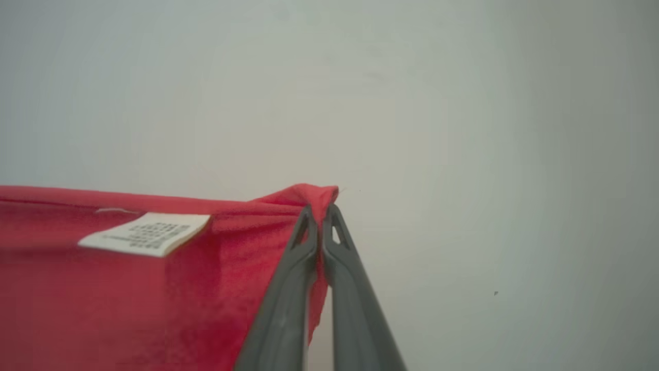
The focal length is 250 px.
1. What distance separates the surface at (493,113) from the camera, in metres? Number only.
0.33
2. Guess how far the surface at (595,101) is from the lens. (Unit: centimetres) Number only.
33
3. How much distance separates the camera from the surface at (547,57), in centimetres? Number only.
33
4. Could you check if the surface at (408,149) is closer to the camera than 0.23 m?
no
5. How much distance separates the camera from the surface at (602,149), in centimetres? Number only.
33
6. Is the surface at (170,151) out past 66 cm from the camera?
no
